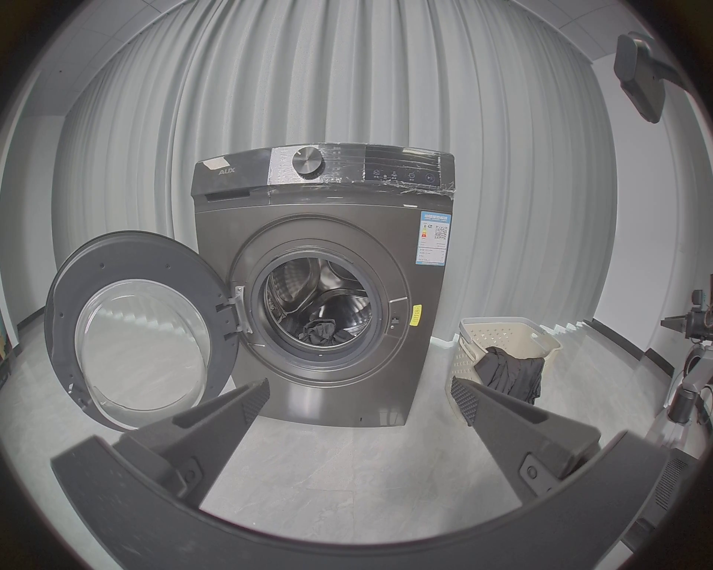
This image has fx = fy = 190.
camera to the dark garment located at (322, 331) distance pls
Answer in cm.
65.7 cm
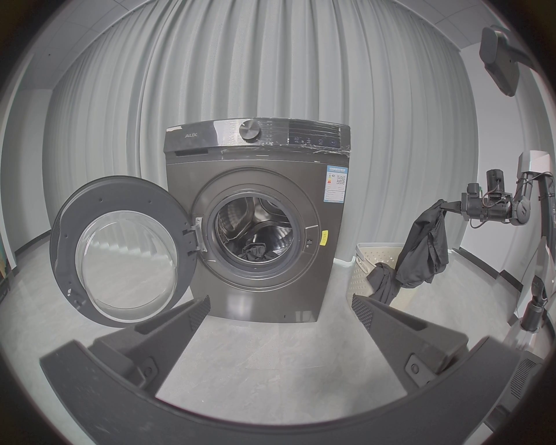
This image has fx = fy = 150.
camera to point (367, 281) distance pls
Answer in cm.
58.7 cm
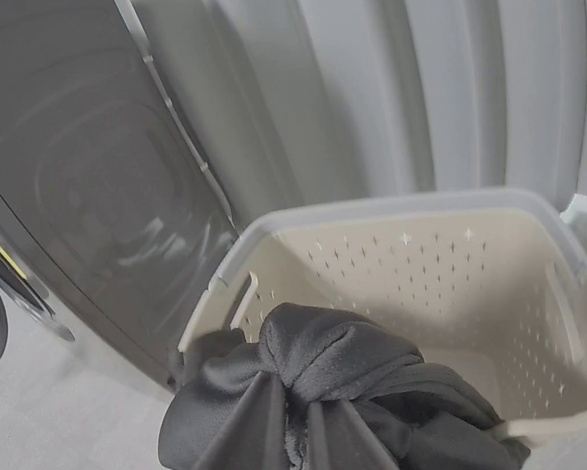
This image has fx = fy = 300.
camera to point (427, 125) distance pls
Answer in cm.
62.4 cm
